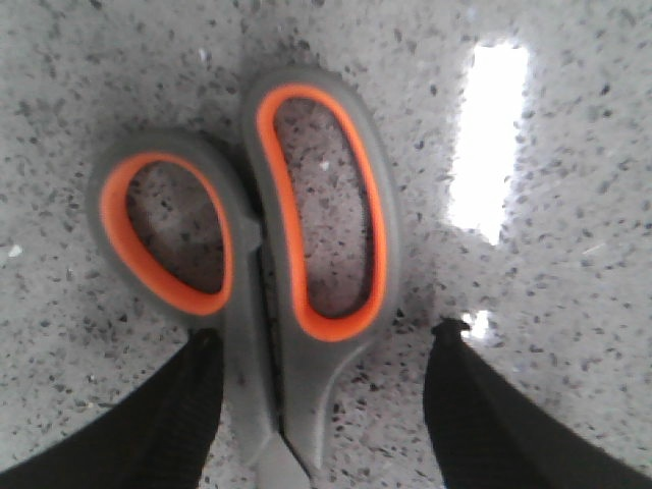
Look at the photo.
What's the range from the camera to the spot at <492, 468>?

79mm.

Which is at a greater distance from the camera, the spot at <565, 464> or the spot at <173, 335>?

The spot at <173, 335>.

Under 200mm from the camera, the spot at <35, 366>? Reply YES or NO.

YES.

